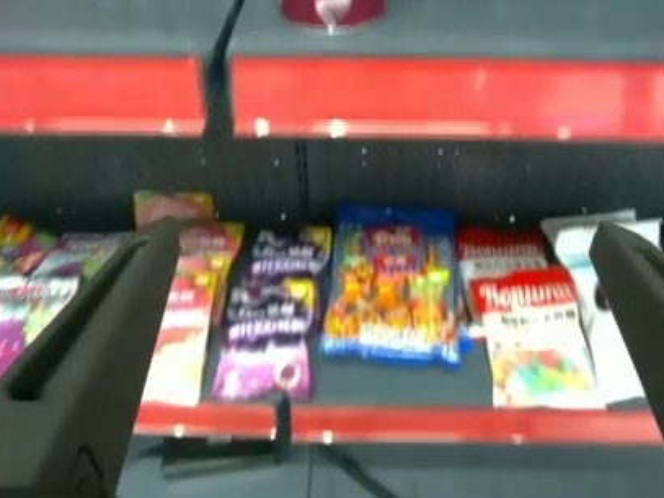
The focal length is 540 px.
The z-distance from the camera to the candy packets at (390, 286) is 0.639 m.
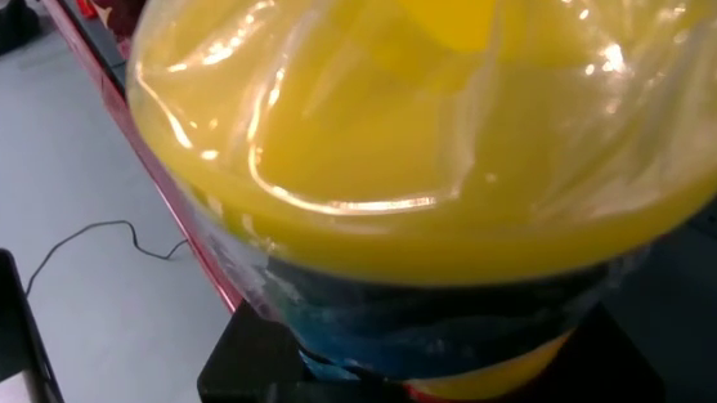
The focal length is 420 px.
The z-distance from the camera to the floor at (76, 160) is 1.743 m.
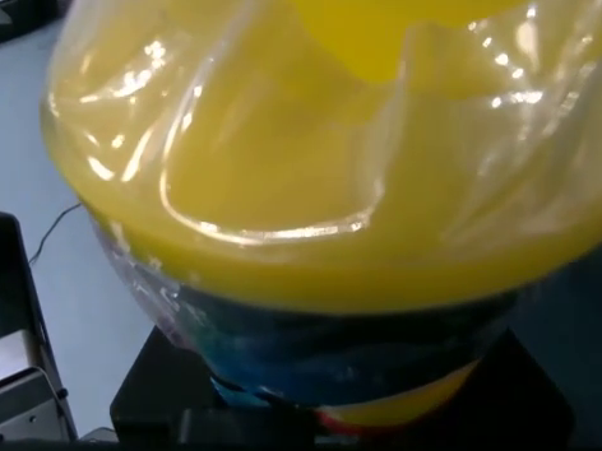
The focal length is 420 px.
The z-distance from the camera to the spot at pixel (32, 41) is 2.049 m.
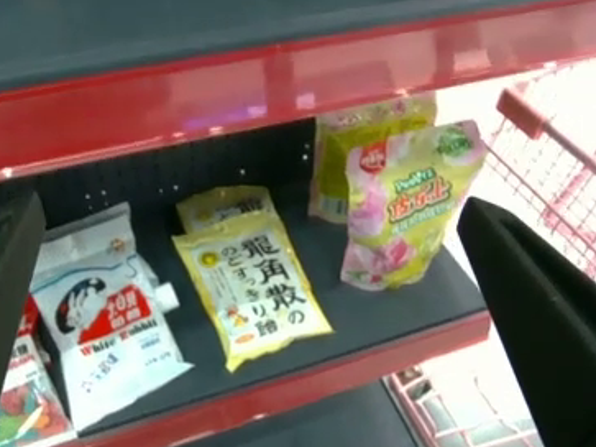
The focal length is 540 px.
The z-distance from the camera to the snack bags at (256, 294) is 0.621 m.
